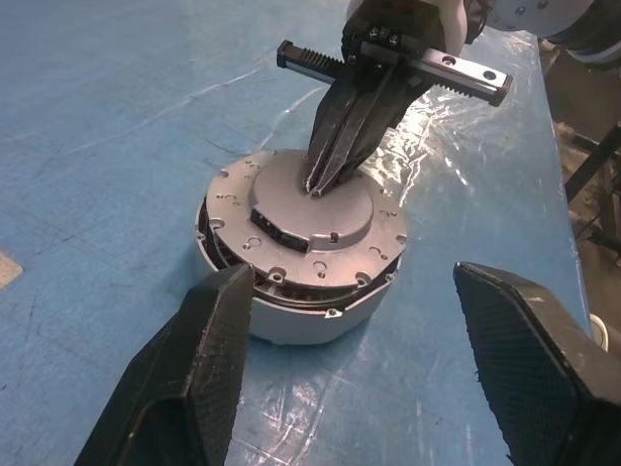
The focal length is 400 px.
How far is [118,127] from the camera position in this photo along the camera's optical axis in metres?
0.26

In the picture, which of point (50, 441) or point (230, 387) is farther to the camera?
point (50, 441)

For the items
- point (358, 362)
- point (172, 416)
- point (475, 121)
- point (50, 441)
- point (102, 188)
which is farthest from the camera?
point (475, 121)

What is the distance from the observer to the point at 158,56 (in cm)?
34.0

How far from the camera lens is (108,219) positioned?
7.92 inches

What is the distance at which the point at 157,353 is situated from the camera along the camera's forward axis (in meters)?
0.07

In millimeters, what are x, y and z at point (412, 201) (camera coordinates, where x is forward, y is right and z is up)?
(277, 71, 22)

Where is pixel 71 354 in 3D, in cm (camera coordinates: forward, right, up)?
(15.1, -9.2, -4.7)

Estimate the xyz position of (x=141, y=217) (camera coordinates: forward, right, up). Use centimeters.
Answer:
(20.7, -8.8, 0.8)

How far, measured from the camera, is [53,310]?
0.529 ft

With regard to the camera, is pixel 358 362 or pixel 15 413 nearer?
pixel 15 413

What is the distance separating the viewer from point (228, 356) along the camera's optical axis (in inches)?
3.09

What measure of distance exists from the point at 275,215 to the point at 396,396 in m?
0.09

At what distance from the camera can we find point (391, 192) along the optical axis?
10.92 inches

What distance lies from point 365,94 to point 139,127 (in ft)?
0.52

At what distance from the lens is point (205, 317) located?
7.3 centimetres

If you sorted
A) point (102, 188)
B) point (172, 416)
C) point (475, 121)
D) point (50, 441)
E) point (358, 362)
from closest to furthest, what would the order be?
point (172, 416) < point (50, 441) < point (358, 362) < point (102, 188) < point (475, 121)

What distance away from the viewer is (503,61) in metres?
0.58

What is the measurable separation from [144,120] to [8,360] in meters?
0.18

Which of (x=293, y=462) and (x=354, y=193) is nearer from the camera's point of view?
(x=293, y=462)

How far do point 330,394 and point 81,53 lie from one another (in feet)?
1.06

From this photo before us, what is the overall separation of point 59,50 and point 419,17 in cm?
28.5

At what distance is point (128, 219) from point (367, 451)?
0.16m
